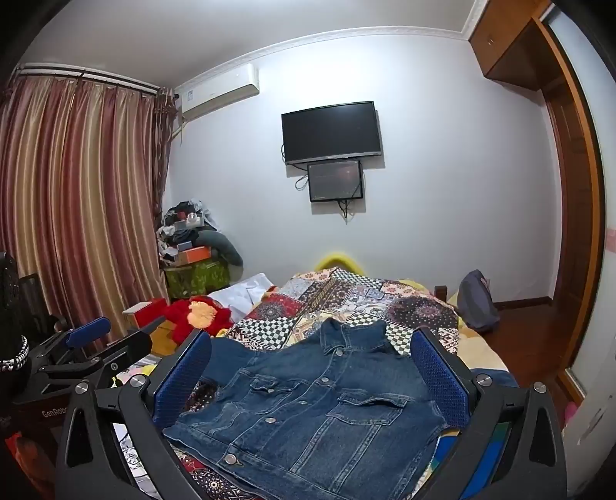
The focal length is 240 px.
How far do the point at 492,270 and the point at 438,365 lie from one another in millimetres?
2091

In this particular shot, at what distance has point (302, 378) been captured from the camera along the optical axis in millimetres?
511

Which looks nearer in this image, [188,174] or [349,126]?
[349,126]

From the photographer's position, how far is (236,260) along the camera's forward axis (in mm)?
2081

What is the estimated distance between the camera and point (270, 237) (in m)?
2.02

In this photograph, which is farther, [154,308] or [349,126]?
[349,126]

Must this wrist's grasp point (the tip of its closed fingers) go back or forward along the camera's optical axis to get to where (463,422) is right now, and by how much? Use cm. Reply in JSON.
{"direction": "back", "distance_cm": 7.6}

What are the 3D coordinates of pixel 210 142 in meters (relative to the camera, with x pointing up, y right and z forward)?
(1.150, -0.994, 1.963)

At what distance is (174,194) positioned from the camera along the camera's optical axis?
2200mm

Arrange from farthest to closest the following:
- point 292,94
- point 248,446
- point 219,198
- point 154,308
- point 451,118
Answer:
point 219,198 > point 292,94 > point 451,118 > point 154,308 > point 248,446

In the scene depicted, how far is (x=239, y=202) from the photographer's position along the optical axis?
2.02 metres

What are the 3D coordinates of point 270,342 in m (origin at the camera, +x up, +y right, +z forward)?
(-0.270, -0.133, 0.730)

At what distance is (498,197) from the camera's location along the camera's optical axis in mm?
1416

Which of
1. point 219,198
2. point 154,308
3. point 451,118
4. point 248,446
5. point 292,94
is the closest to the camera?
point 248,446

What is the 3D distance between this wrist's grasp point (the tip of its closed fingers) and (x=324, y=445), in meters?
0.26

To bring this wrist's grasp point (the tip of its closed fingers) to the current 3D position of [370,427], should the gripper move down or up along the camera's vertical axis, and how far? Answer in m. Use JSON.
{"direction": "down", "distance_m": 0.212}

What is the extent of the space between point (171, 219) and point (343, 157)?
5.426 feet

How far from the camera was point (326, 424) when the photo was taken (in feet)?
0.97

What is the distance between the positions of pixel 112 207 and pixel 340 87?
7.027 feet

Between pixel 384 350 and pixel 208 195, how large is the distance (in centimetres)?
211.8

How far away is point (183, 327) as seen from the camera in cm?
79.0

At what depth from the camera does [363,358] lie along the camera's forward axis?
550 millimetres

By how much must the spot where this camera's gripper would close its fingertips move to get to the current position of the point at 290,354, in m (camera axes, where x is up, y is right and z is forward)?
(-0.231, -0.059, 0.493)

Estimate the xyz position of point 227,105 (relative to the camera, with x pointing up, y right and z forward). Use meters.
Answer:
(1.487, -0.808, 1.830)

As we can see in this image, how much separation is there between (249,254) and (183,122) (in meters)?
1.67

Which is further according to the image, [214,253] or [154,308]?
[214,253]

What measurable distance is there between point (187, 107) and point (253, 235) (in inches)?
61.15
